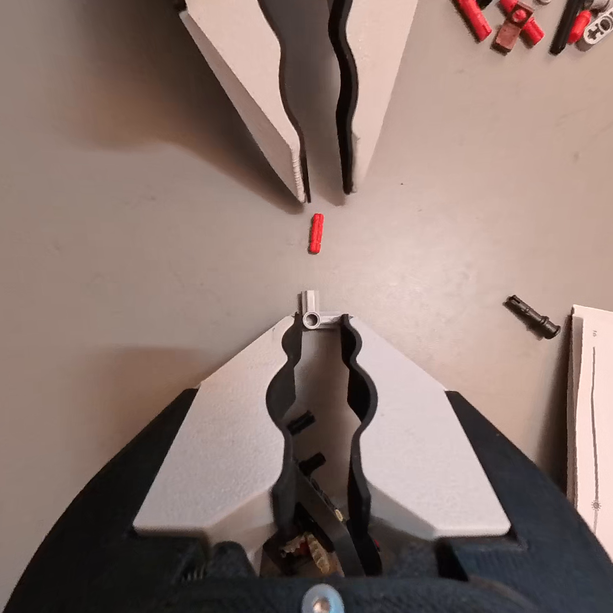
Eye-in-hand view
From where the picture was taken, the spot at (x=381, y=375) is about 9.7 cm away.
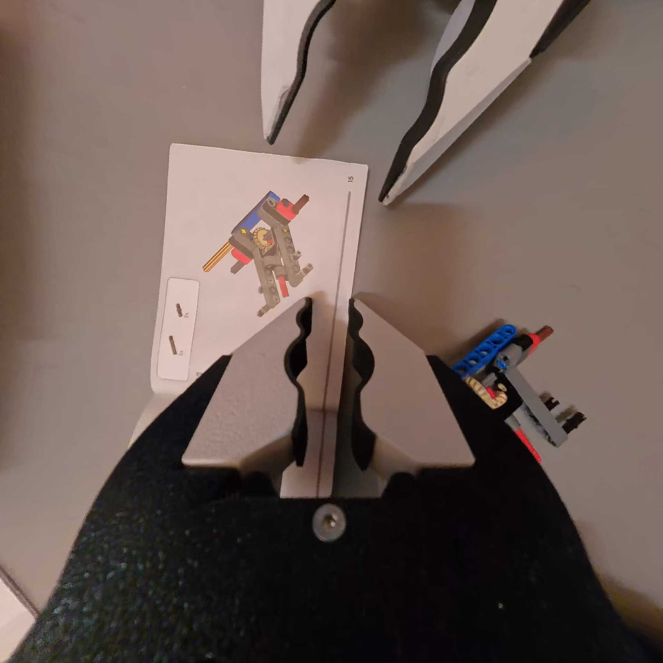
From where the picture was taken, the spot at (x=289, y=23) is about 8.6 cm away.
